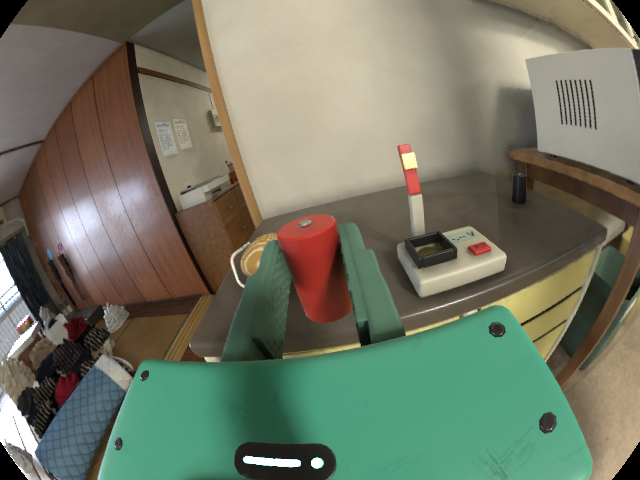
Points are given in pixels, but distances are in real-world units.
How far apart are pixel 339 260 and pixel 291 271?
2.7 centimetres

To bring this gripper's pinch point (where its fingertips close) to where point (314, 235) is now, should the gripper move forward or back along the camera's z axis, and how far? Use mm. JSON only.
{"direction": "back", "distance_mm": 38}

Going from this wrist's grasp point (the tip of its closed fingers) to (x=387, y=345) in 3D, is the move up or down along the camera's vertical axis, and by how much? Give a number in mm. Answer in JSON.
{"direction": "down", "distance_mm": 25}

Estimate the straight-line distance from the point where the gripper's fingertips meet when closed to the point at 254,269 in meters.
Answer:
0.177

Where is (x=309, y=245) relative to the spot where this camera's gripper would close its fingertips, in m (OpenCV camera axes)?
(-0.001, 0.004, -0.037)

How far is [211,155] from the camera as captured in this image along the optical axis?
215.2cm

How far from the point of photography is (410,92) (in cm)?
49.4

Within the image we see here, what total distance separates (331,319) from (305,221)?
5.9cm

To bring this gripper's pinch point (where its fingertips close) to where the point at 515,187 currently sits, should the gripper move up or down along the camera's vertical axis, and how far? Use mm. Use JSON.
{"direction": "up", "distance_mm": 103}

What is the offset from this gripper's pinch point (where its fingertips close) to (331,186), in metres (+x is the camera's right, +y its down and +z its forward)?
(0.036, -0.146, 0.471)

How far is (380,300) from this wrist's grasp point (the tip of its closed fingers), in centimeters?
8.2

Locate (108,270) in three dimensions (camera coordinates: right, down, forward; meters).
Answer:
(-2.238, 0.323, 1.659)

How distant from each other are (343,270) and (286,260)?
1.25 inches

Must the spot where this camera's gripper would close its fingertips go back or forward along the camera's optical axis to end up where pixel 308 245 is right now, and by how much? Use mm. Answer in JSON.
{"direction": "back", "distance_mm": 37}

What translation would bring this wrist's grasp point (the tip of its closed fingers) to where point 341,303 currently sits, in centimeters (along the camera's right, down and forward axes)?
(1.6, 3.8, -1.9)

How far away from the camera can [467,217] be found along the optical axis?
34.8 centimetres

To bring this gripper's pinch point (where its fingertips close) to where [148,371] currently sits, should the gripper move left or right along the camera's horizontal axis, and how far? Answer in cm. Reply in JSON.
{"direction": "left", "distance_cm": 4.8}

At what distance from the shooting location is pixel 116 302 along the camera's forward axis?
6.099 feet

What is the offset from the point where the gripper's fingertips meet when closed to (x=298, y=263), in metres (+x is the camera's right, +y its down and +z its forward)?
(-0.007, 0.014, -0.032)

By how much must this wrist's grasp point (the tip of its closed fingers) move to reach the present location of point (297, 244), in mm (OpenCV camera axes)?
(-7, 4, -37)
